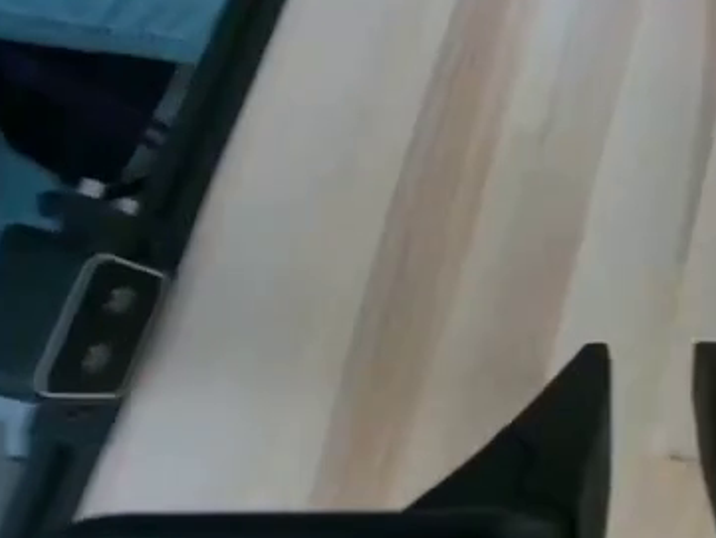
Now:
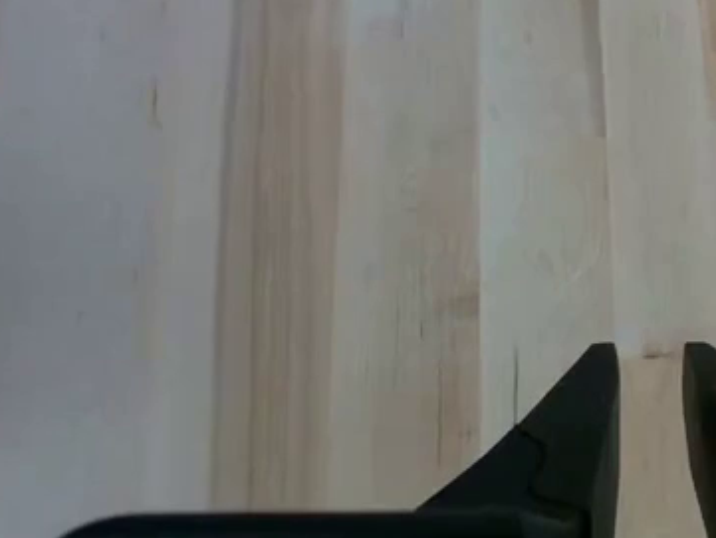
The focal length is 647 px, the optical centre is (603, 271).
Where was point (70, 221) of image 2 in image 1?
[270, 254]
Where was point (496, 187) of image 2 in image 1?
[583, 289]
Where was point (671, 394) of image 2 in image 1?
[684, 495]
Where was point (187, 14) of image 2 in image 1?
[384, 109]
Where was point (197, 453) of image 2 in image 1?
[313, 447]
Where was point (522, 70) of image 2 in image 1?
[629, 193]
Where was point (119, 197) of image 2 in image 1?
[306, 243]
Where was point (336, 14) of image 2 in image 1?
[493, 124]
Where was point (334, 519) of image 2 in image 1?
on the gripper
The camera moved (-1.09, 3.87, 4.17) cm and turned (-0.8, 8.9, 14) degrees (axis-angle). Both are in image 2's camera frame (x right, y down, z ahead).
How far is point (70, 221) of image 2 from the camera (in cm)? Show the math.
Same point in image 1: (270, 254)
Lens distortion: too large to triangulate
Depth ≈ 17.4 cm
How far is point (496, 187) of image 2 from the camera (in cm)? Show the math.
Same point in image 1: (583, 289)
Lens distortion: small
Without the rotation = (583, 289) rotated by (0.8, -8.9, -14) degrees = (486, 297)
Parallax in y = 297 − 187 = 110 px
Pixels from centre = 297 − 271 = 26 px
Depth = (focal length × move down − pixels from centre × move ahead) ÷ parallax = (647 × 3.87 − 26 × 4.17) ÷ 110 = (2503.89 − 108.42) ÷ 110 = 2395.47 ÷ 110 = 21.8 cm
